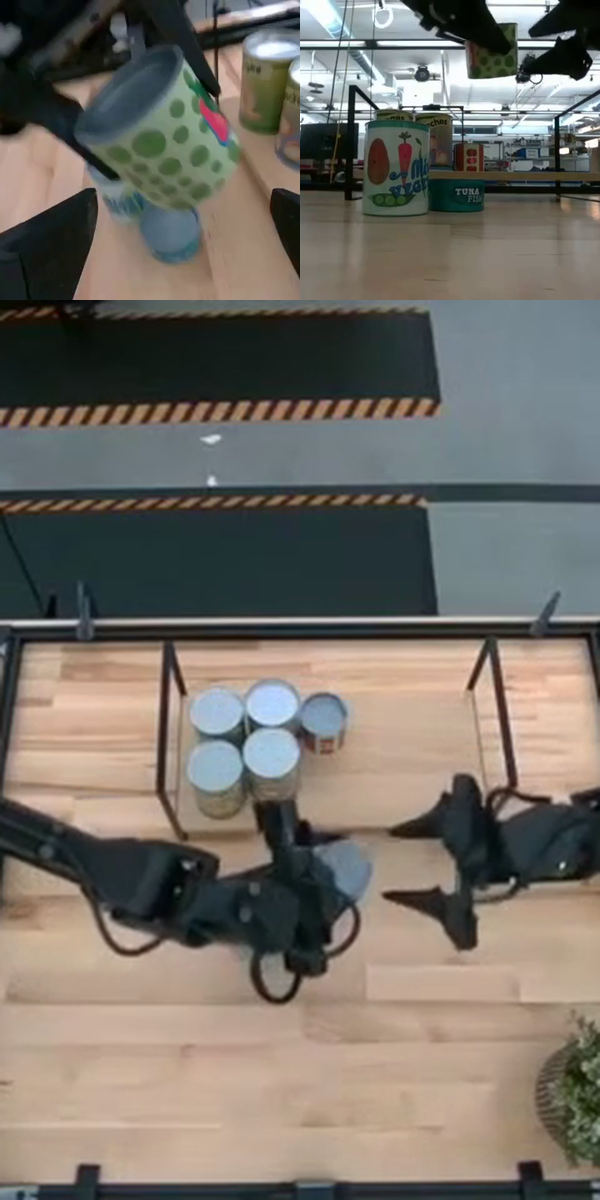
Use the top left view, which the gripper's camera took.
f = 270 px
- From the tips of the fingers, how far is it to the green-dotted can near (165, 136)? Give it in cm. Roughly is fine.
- approximately 3cm
